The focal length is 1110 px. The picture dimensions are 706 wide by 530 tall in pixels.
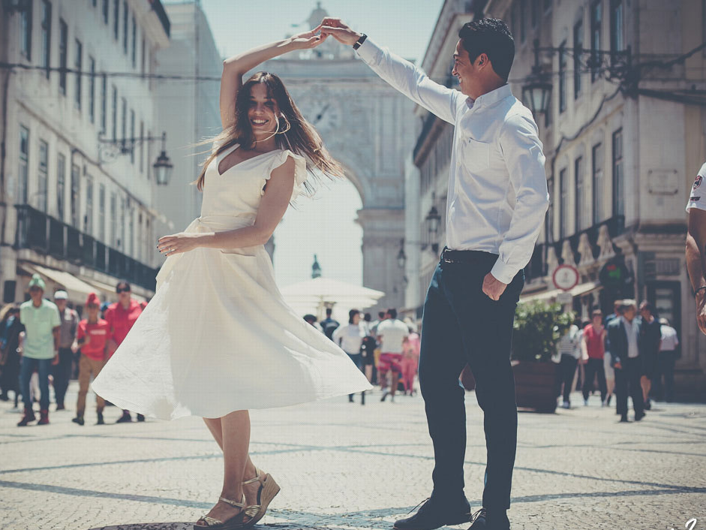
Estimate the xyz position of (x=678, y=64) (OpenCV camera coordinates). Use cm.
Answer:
(615, -378, 2109)

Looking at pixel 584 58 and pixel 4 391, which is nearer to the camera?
pixel 4 391

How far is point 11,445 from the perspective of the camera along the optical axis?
323 inches

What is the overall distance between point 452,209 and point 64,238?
81.9ft

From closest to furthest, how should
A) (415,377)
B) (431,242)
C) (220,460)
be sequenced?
1. (220,460)
2. (415,377)
3. (431,242)

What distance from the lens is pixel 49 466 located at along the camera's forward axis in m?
6.48

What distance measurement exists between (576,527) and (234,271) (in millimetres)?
1619

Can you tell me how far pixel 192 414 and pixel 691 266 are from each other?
80.5 inches

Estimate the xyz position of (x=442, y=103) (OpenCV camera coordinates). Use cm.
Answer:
(35, -64, 436)

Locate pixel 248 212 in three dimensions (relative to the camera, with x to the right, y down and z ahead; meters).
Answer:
(-0.40, -0.20, 4.20)

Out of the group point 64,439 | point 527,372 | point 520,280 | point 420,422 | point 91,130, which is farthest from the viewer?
point 91,130

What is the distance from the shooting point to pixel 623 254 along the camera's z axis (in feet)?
71.3

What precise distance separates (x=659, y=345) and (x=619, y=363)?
3667mm

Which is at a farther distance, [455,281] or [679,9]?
[679,9]

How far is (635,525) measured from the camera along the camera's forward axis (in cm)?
428

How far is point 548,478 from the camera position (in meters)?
5.93

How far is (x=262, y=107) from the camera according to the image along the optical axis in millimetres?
4260

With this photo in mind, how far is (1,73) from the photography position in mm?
23268

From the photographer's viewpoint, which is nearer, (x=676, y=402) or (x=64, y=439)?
(x=64, y=439)

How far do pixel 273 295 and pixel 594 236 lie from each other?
67.0 feet

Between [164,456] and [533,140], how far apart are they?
4039 millimetres

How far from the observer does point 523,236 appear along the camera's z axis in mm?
3808

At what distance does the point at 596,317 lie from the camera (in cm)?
1650
